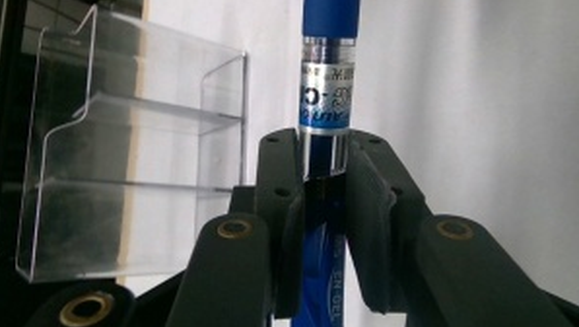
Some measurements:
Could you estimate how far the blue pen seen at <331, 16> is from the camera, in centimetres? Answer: It's about 8.4 centimetres away.
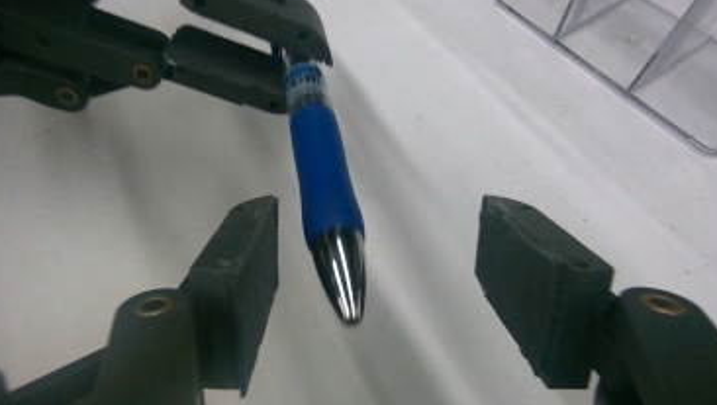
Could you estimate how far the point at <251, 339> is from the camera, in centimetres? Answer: It's about 7.2 centimetres away.
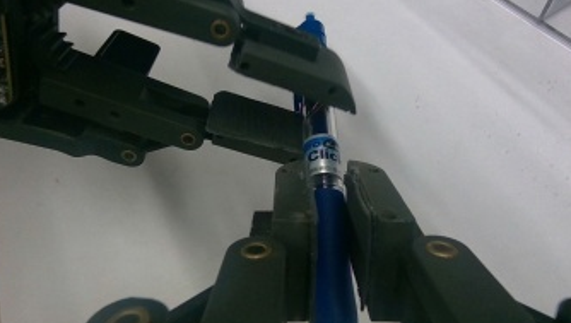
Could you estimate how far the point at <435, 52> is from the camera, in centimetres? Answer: It's about 19.7 centimetres away.
